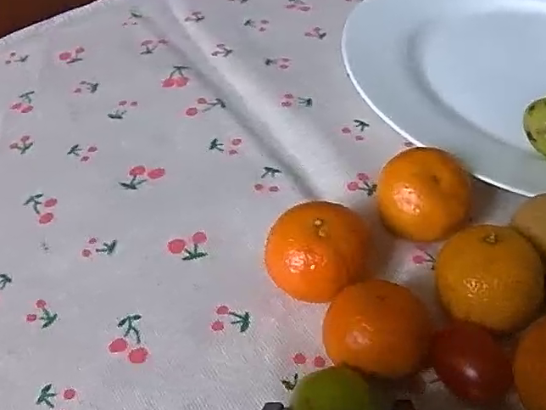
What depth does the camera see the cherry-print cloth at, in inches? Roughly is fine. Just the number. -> 8
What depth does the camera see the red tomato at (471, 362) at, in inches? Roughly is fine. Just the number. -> 7
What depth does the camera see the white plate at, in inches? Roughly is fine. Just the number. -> 11
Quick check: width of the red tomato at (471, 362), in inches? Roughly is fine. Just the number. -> 1
